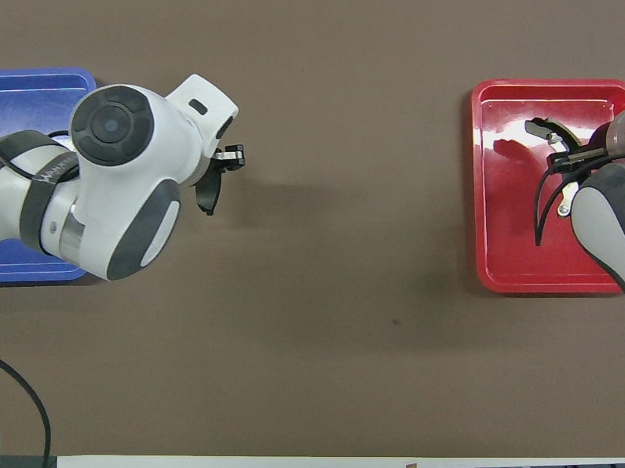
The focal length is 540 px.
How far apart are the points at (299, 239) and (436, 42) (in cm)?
39.5
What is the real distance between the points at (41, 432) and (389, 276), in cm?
58.0
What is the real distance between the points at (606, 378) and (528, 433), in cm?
14.7
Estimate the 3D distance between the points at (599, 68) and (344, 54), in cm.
41.8
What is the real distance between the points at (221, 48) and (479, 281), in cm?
55.8
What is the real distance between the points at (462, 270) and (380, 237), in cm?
13.9
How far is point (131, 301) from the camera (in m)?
0.84
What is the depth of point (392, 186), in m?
0.86
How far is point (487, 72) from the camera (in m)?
0.88
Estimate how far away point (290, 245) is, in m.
0.84
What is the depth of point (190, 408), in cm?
81.7
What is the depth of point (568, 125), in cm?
86.6
